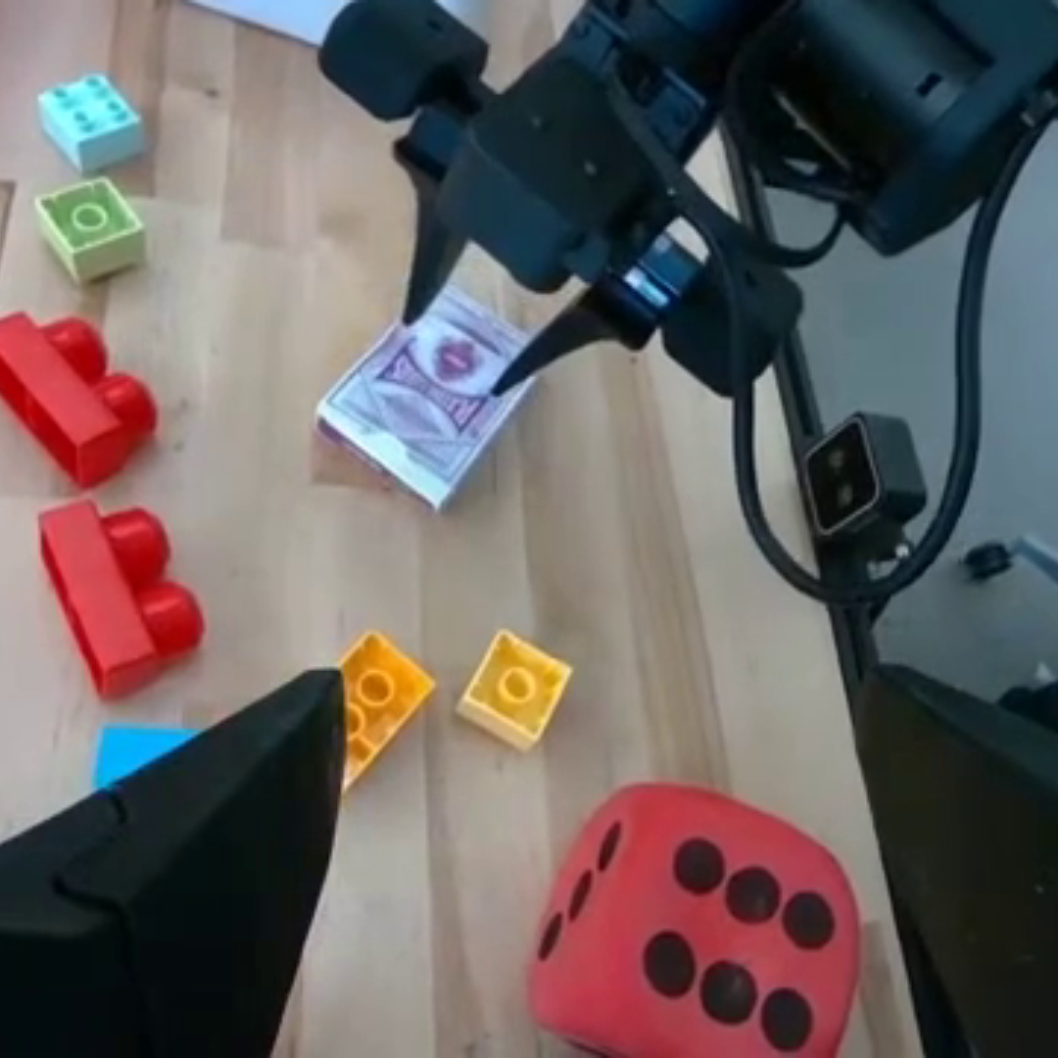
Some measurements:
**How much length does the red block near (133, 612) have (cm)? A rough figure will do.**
7

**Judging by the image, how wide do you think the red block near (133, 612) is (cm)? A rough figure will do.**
4

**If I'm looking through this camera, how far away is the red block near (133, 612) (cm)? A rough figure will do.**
32

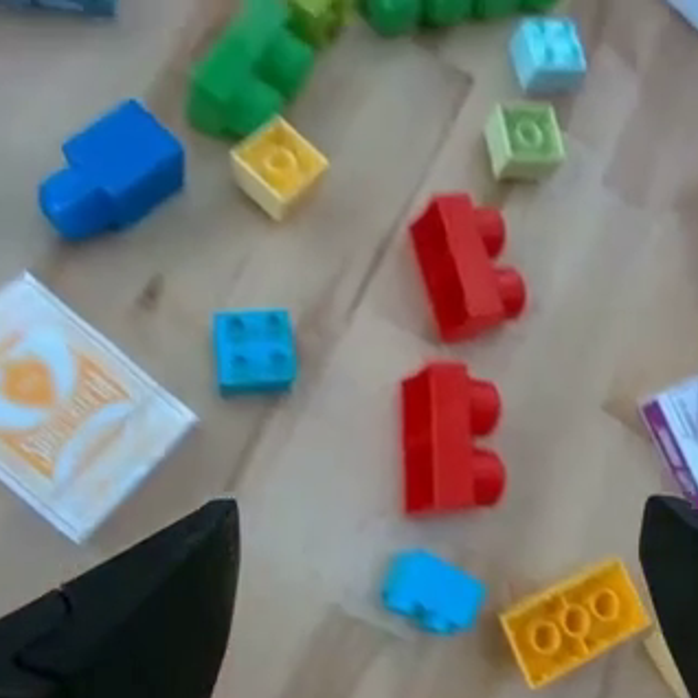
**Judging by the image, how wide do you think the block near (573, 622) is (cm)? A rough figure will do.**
3

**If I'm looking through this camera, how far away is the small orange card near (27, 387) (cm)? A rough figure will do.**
27

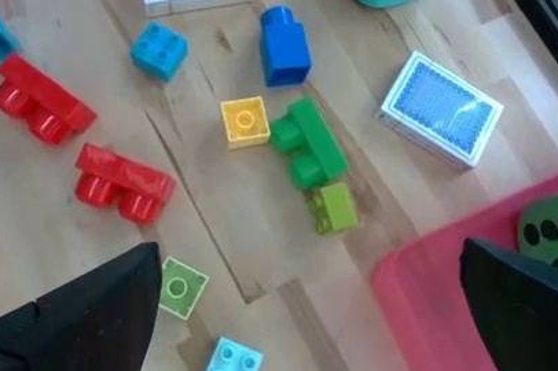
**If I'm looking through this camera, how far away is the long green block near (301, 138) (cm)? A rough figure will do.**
34

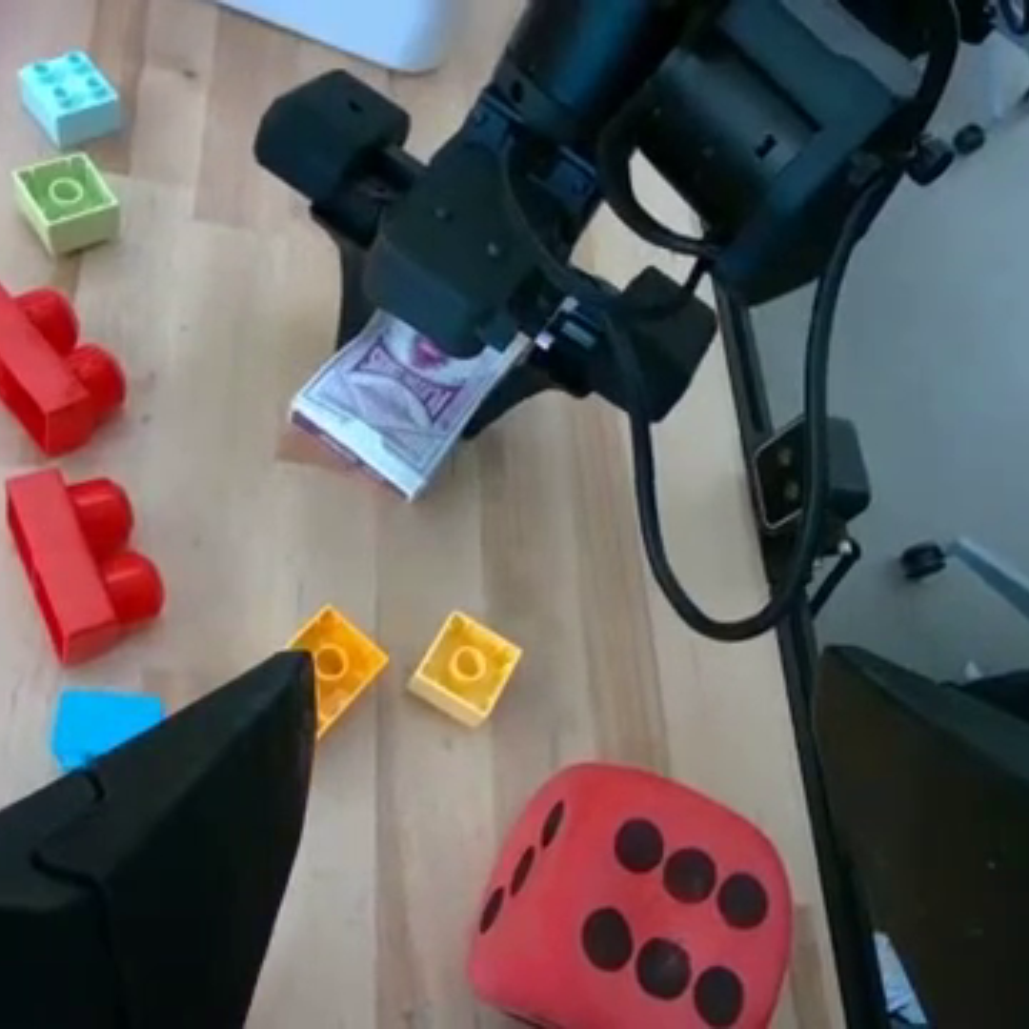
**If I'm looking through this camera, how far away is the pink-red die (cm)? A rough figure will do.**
28

